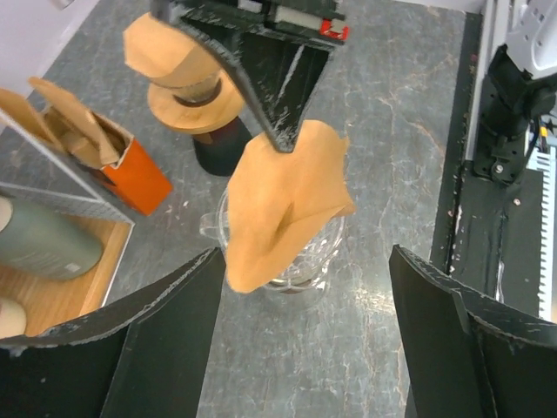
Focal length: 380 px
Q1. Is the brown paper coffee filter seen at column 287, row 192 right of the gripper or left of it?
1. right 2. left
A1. 2.

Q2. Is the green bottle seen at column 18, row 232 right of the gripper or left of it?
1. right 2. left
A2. 2.

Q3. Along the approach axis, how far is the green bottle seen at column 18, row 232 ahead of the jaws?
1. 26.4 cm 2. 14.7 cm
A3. 2.

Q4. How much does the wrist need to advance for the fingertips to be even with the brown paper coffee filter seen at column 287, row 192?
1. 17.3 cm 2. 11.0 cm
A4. 2.

